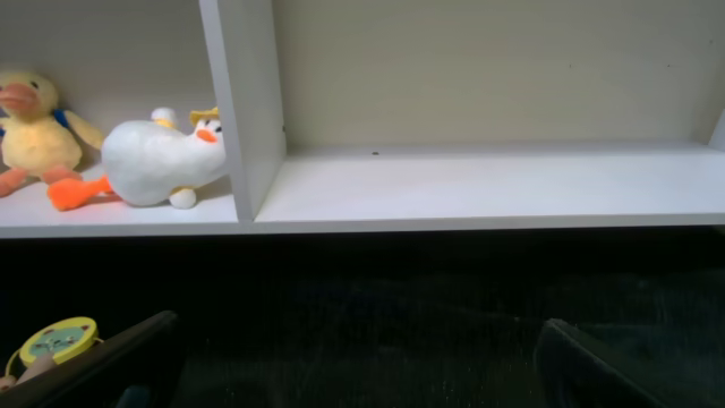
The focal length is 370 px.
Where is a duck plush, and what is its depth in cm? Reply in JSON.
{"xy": [162, 162], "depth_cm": 31.1}
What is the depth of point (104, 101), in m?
0.416
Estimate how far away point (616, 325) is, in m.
0.323
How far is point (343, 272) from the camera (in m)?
0.399
